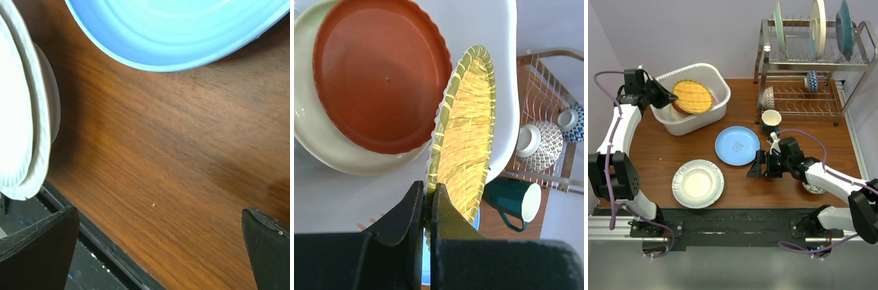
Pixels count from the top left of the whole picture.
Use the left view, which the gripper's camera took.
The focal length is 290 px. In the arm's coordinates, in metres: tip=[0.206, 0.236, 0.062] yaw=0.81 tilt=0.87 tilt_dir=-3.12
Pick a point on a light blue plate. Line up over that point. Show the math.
Light blue plate: at (176, 28)
Going straight down, the gripper lands at: (211, 186)
Error right in the image ≈ -0.022 m
Error up in the image ≈ 0.095 m
Image right, in the arm's axes = (cos(yaw), sin(yaw)) = (cos(0.81), sin(0.81)) = (0.689, 0.724)
Image up, in the arm's axes = (-sin(yaw), cos(yaw)) = (-0.724, 0.689)
Move = error right × image right + error up × image up = -0.022 × (0.689, 0.724) + 0.095 × (-0.724, 0.689) = (-0.084, 0.050) m
Target = tip + move = (0.206, 0.236) + (-0.084, 0.050) = (0.122, 0.286) m
Distance to move = √((-0.084)² + 0.050²) = 0.098 m
Lined up before moving (within 0.02 m)? 0.098 ≥ 0.02, so no
